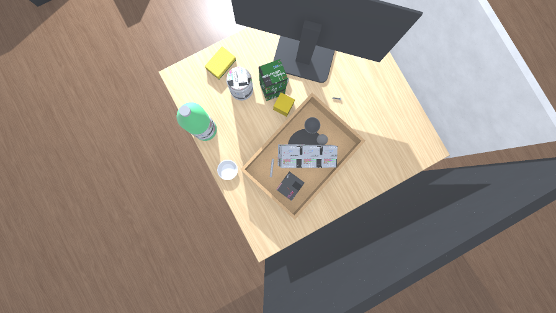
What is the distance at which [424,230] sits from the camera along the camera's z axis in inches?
33.08

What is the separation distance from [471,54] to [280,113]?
2.087 ft

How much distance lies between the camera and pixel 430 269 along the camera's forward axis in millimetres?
663

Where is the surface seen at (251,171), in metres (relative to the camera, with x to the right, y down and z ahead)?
(-0.099, 0.057, 1.233)

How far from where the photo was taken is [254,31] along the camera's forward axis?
1.286m

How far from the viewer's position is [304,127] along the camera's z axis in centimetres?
120.8

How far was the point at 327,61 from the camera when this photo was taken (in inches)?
50.15

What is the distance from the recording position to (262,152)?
4.071 ft

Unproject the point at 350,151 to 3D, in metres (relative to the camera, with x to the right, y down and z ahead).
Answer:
(0.265, -0.017, 1.195)

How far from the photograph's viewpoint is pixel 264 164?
123.7 cm

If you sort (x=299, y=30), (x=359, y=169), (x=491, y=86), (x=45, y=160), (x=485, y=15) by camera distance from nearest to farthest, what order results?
1. (x=485, y=15)
2. (x=491, y=86)
3. (x=299, y=30)
4. (x=359, y=169)
5. (x=45, y=160)

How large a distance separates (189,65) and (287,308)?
92.9cm

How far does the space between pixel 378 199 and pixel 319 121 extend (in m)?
0.506

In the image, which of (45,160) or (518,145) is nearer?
(518,145)

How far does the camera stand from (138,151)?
195.3 centimetres

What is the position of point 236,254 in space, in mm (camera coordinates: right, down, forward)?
(-244, 569, 1916)

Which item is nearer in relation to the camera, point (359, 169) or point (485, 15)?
point (485, 15)

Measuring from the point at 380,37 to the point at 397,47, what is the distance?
0.281 meters

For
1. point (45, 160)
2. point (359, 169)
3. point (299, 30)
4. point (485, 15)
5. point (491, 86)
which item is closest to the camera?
point (485, 15)

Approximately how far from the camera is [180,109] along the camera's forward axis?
36.82 inches

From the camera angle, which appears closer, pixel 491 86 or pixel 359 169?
pixel 491 86

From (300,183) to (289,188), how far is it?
4.5 centimetres

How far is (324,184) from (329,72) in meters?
0.437
